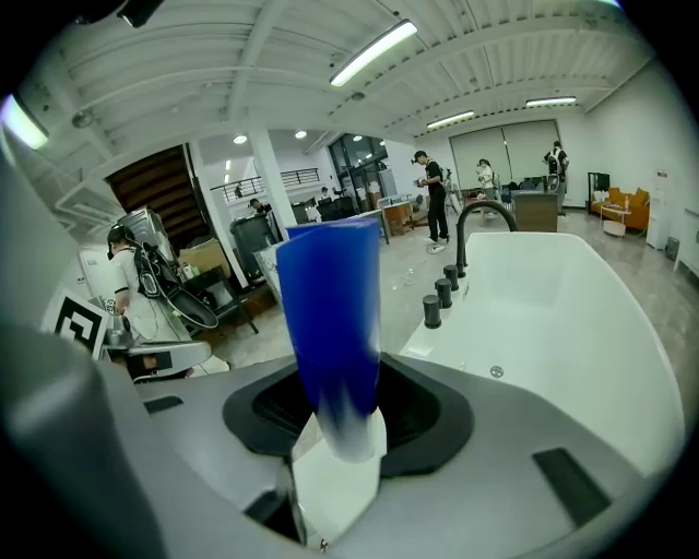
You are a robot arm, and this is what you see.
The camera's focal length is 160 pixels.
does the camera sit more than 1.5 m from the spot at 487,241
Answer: no
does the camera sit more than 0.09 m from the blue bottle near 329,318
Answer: no
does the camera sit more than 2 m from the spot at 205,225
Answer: yes
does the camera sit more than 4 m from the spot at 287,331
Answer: no
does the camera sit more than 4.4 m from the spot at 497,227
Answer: no
